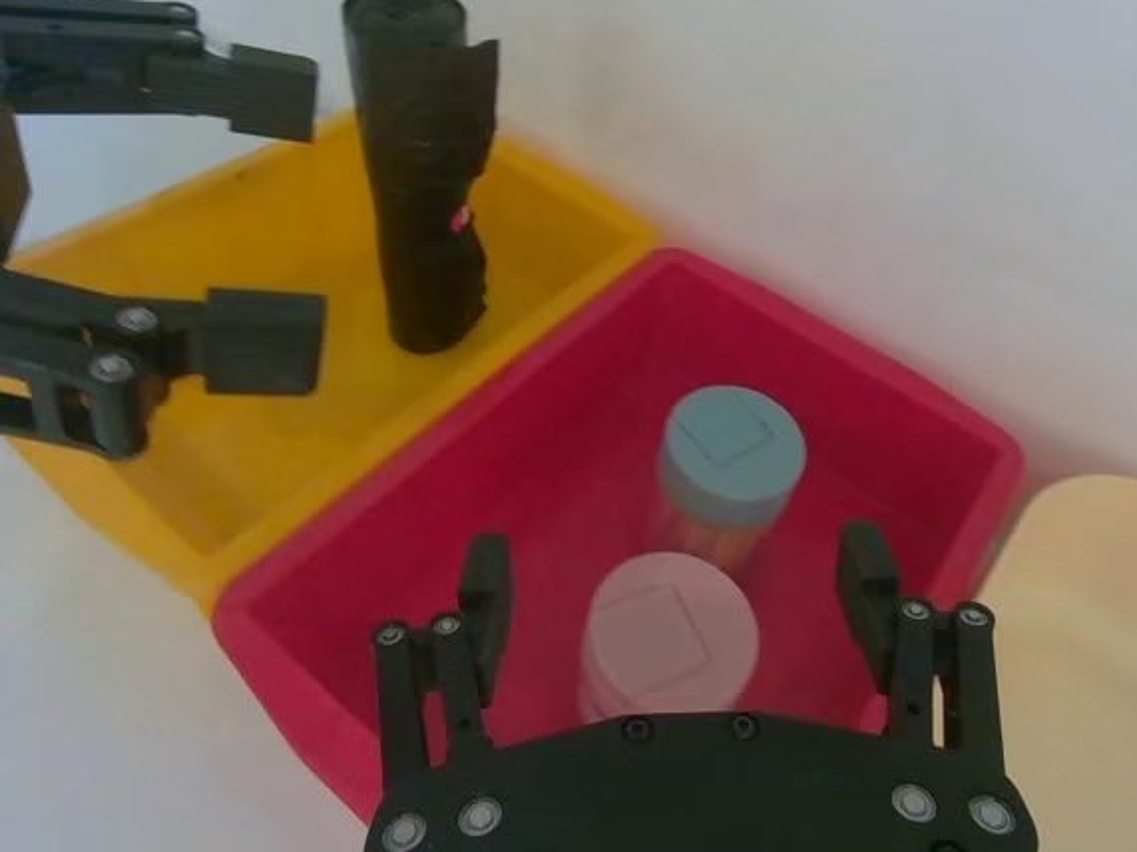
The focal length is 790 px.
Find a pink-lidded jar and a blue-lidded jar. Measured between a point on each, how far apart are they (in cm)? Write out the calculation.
Pink-lidded jar: pixel (672, 639), depth ≈ 23.1 cm
Blue-lidded jar: pixel (731, 460), depth ≈ 27.0 cm
Difference in the image plane ≈ 5.4 cm
Depth difference = 27.0 - 23.1 = 3.9 cm
Total distance = √(difference in the image plane² + depth difference²) = √(5.4² + 3.9²) = 6.7 cm
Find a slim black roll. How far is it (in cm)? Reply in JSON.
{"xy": [421, 176], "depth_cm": 31.3}
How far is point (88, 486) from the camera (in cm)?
27.0
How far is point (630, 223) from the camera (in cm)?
39.4
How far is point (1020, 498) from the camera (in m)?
0.35
